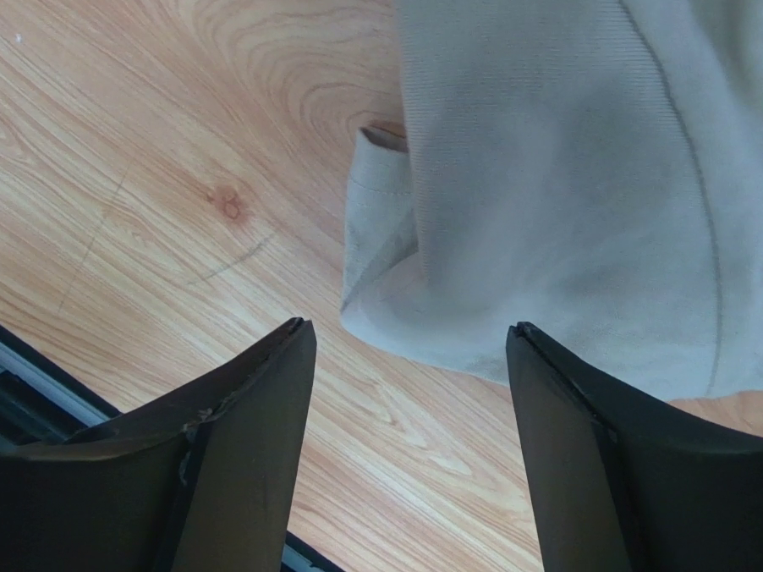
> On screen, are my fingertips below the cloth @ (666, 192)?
yes
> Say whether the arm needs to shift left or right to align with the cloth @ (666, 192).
right
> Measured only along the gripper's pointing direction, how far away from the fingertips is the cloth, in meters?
0.028
